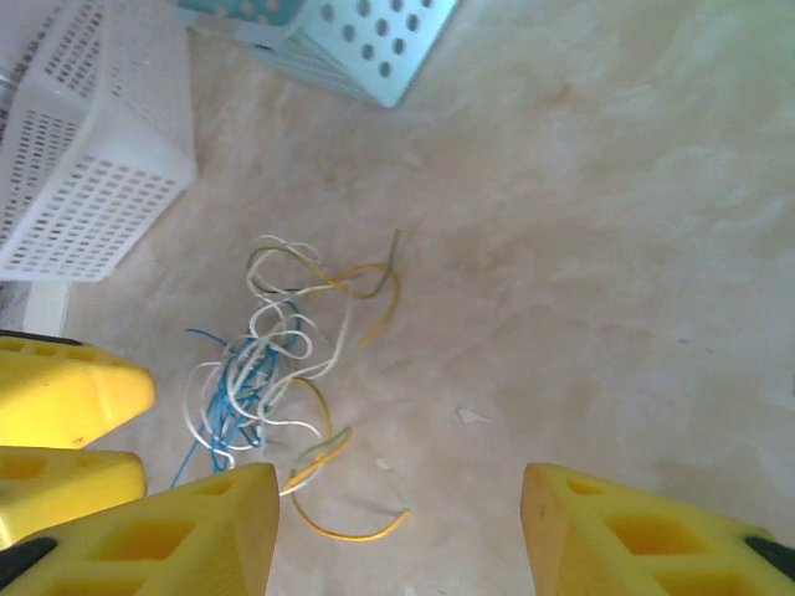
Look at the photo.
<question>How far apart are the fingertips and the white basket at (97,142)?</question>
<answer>~38.0cm</answer>
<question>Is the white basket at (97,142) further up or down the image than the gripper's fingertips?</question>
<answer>up</answer>
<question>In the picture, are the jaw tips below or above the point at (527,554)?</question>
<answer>above</answer>
